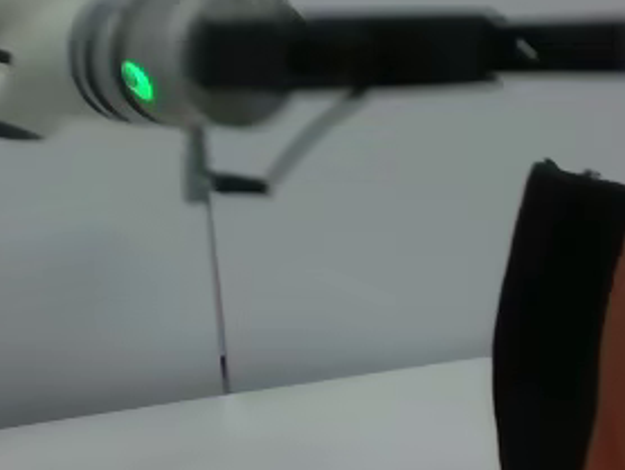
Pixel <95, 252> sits 833 millimeters from the camera.
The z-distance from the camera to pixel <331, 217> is 857 millimeters.
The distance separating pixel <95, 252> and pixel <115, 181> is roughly 46 millimeters.
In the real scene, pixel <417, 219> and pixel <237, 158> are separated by 122 millimeters, point to point.
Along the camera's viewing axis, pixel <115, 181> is 827 millimeters out.
